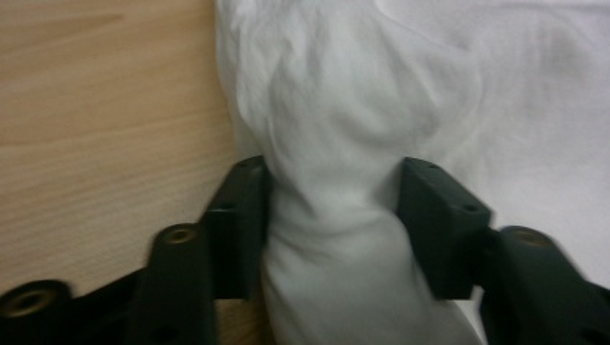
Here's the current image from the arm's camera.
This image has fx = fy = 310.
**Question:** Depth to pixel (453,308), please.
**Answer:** 3.0 inches.

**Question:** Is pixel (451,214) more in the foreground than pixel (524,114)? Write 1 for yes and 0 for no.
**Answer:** 1

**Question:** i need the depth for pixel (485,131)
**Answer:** 4.5 inches.

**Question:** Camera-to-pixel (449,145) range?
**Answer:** 4.3 inches.

